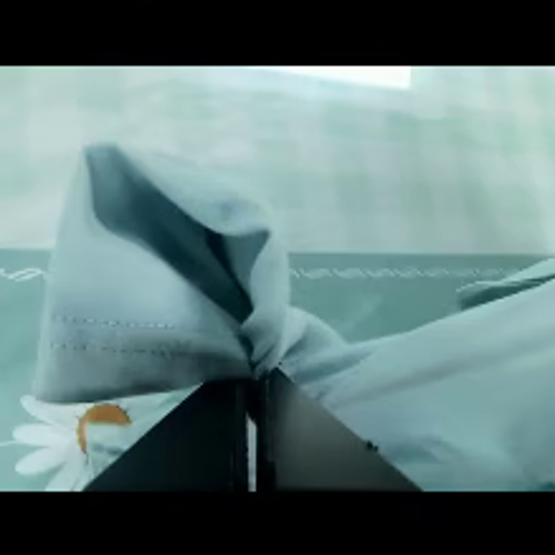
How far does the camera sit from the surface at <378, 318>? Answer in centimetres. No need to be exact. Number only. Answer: 55
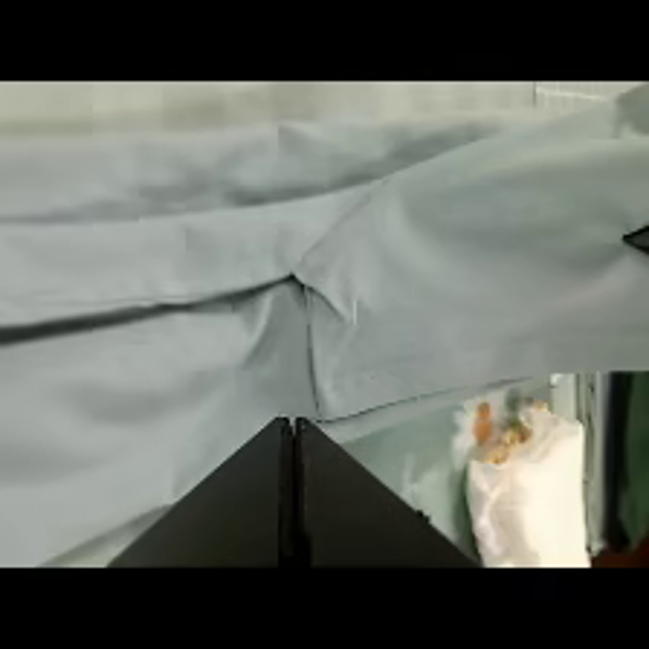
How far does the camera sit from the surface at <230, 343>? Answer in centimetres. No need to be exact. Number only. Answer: 33
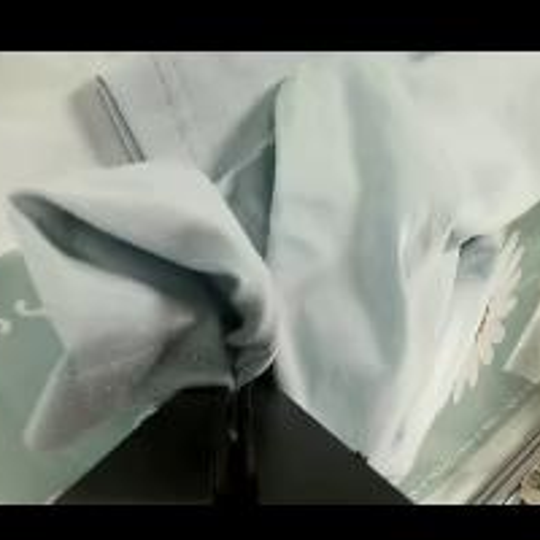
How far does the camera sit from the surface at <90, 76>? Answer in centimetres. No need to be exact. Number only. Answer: 17
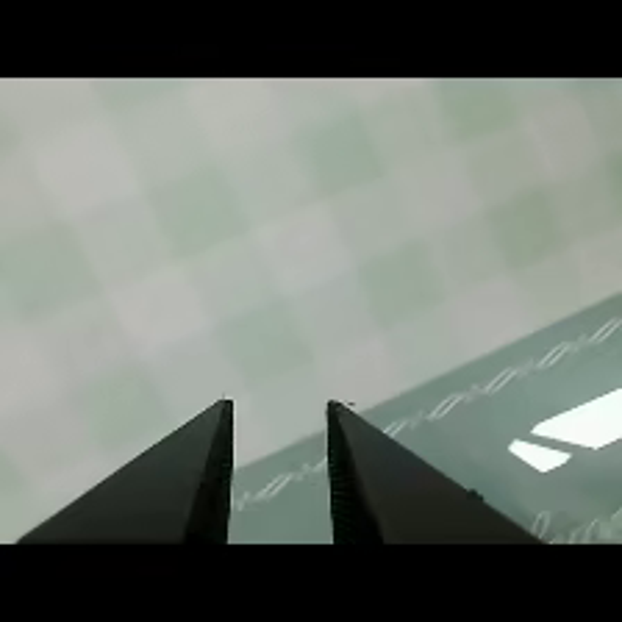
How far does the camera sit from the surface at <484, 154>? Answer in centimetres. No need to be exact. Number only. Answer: 35
